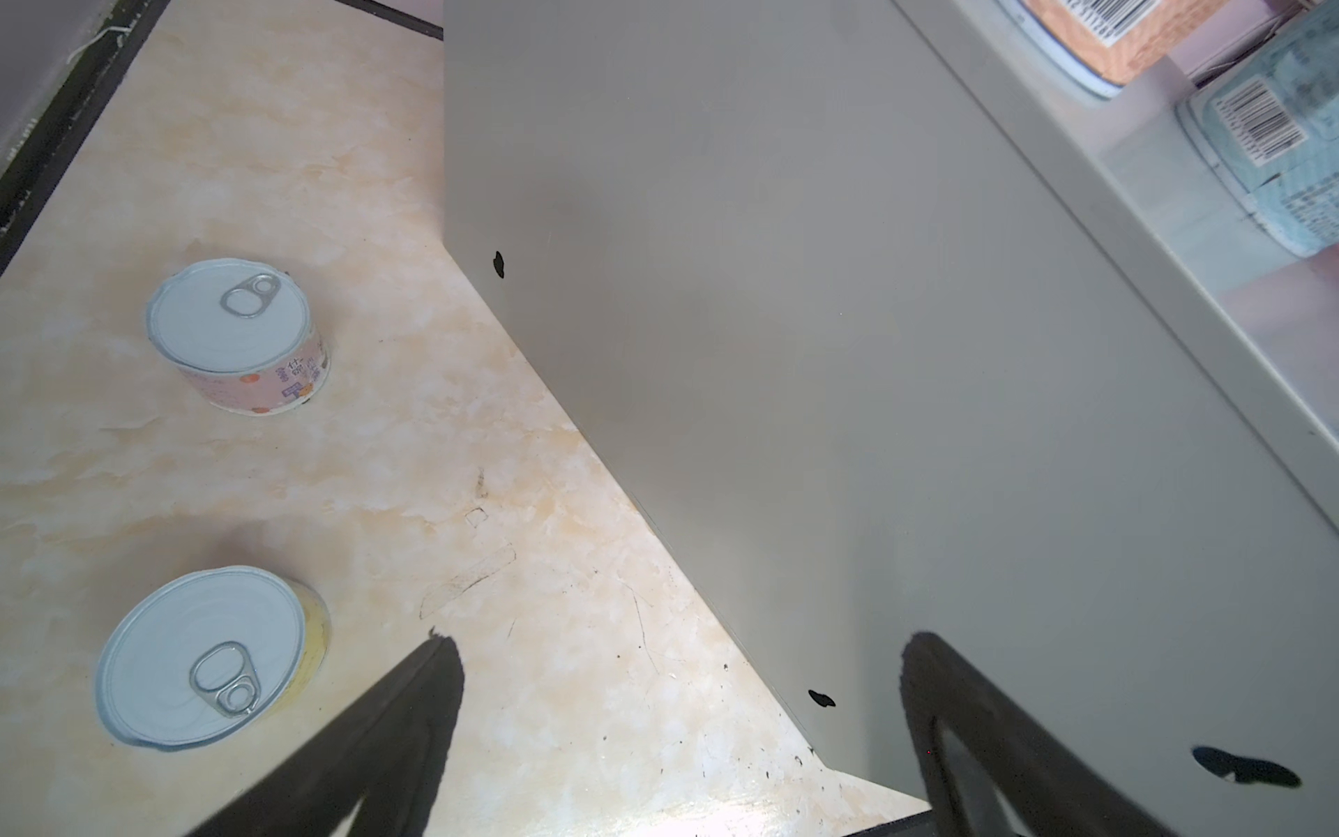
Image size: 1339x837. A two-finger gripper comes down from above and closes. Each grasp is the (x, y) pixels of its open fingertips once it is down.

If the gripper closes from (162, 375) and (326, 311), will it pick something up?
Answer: Yes

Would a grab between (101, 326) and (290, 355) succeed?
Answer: No

